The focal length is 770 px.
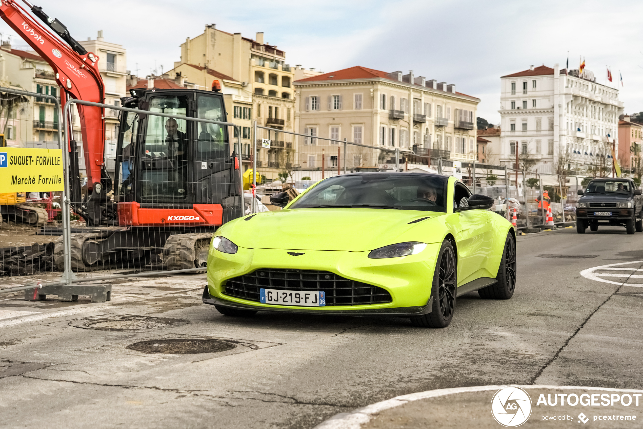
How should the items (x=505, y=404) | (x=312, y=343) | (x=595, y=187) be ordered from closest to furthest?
(x=505, y=404)
(x=312, y=343)
(x=595, y=187)

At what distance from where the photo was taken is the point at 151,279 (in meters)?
10.7

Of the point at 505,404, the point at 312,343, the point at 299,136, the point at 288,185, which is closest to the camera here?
the point at 505,404

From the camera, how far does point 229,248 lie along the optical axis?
6410 mm

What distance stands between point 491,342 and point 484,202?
6.56 ft

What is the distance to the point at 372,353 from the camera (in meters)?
5.33

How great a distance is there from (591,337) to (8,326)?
478 centimetres

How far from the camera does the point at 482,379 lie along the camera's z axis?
4562mm

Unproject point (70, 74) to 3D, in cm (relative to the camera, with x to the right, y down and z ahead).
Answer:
(-448, -250, 1381)

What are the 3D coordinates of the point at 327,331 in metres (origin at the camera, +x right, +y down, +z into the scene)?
(0.05, 0.94, 6.17)

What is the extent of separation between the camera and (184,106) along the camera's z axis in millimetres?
13227

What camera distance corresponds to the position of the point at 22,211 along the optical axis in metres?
12.1

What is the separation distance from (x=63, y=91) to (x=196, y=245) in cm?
426

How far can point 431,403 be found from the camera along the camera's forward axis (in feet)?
13.1

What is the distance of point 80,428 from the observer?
359 cm

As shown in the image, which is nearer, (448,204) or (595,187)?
(448,204)

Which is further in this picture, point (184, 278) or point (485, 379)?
point (184, 278)

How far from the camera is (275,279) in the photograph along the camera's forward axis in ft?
19.9

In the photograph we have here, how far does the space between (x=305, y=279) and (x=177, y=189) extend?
6.73 meters

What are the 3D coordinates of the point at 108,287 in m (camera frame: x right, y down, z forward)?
(-2.23, 0.76, 8.09)

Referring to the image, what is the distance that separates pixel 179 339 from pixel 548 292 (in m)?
5.28

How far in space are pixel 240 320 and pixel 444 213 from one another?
2.08 m
